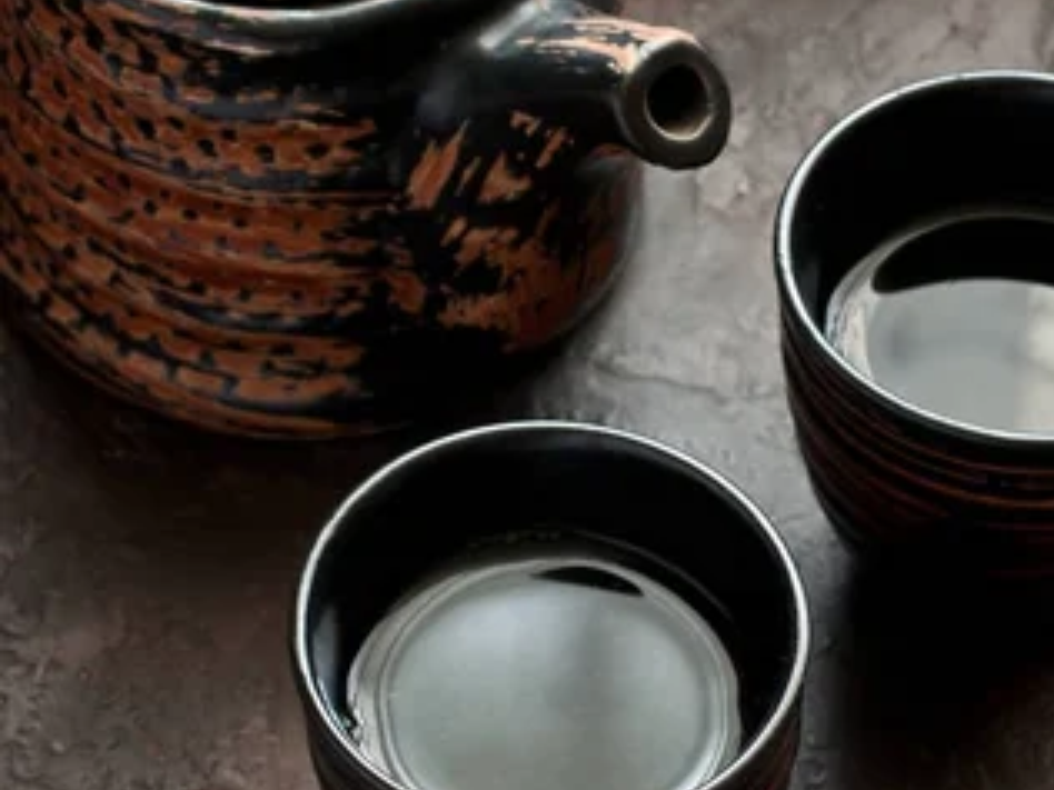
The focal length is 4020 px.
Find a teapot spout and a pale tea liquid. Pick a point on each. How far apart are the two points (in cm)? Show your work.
Teapot spout: at (605, 78), depth: about 62.5 cm
Pale tea liquid: at (545, 688), depth: about 61.0 cm
Difference across the image: about 9.5 cm
Depth difference = 62.5 - 61.0 = 1.5 cm
Total distance = sqrt(difference across the image^2 + depth difference^2) = sqrt(9.5^2 + 1.5^2) = 9.6 cm
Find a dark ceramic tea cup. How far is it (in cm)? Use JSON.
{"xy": [548, 695], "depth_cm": 60.9}
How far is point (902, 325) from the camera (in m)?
0.651
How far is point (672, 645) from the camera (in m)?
0.618
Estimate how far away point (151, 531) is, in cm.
66.8
